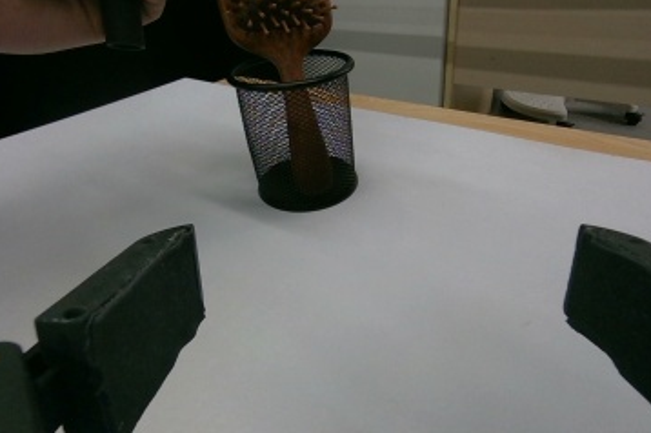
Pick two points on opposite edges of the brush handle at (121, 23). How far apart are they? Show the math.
Real size ~ 2.4 cm
Edge pixels: (104, 25), (140, 21)
Apparent size = sqrt((140 - 104)**2 + (25 - 21)**2) = 36 px
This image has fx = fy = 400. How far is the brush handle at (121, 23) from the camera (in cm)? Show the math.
Depth = focal length * real size / apparent size = 400 * 2.4 / 36 = 26.7 cm
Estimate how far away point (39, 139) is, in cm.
46.7
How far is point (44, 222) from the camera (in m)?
0.314
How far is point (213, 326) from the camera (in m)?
0.217
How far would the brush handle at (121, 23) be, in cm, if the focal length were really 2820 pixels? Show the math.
Depth = focal length * real size / apparent size = 2820 * 2.4 / 36 = 188.0 cm
